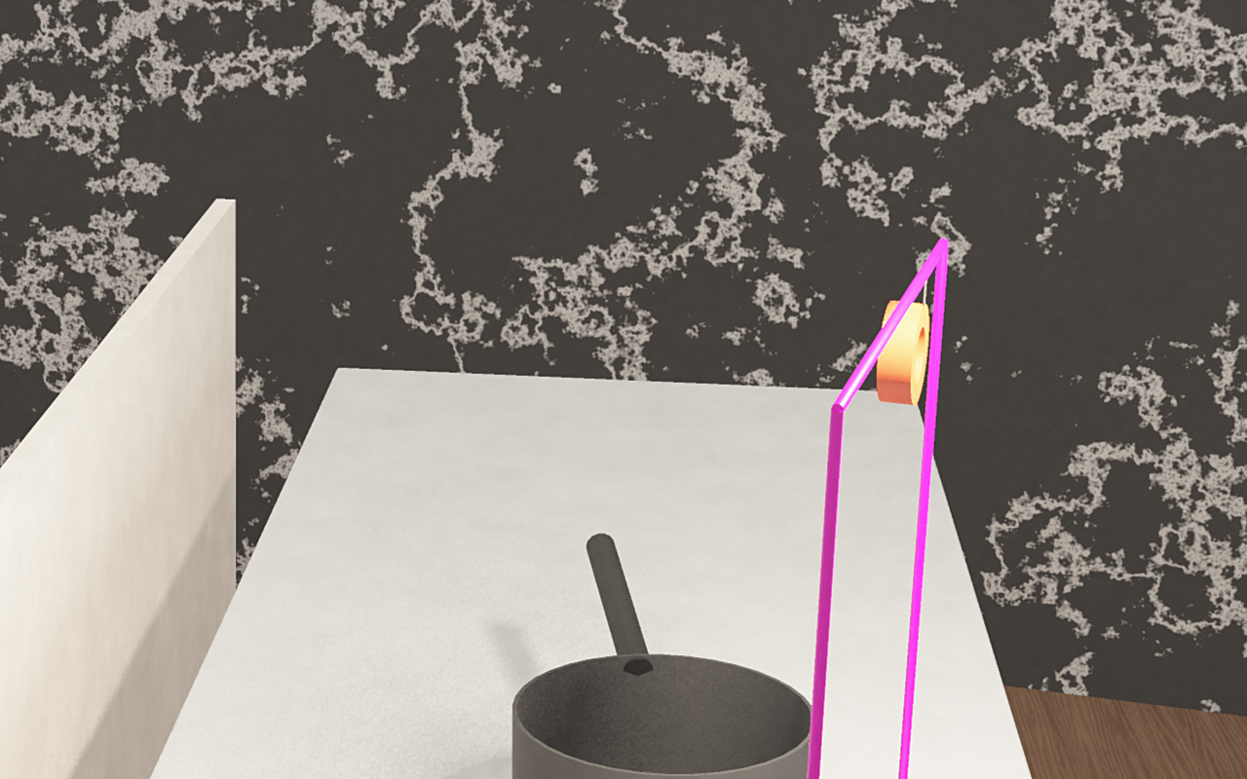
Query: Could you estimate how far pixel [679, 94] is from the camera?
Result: 14.0 ft
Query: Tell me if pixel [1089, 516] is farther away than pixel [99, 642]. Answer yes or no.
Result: Yes
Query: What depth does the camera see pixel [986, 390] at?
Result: 14.0 ft
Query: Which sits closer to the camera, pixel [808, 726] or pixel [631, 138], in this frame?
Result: Pixel [808, 726]
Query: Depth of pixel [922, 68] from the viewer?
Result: 13.6 ft
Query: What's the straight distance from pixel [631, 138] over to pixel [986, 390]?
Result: 2.3 ft
